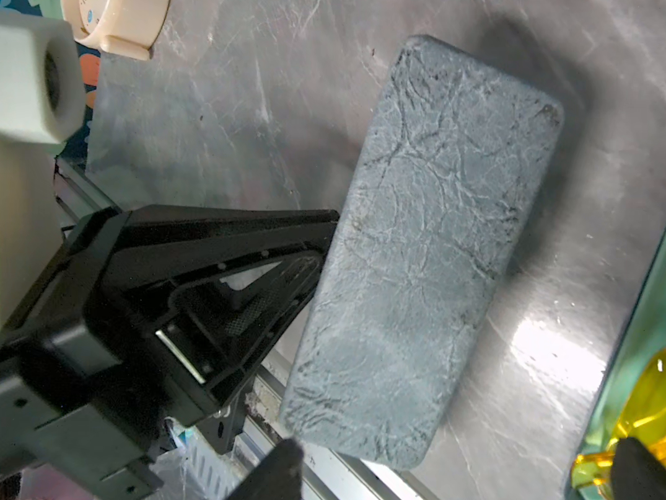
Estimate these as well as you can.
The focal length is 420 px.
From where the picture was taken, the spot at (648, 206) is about 5.1 in away.
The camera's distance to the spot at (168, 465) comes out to 15.7 in.
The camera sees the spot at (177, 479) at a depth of 15.4 in.
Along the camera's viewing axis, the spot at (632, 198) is 5.3 in out.
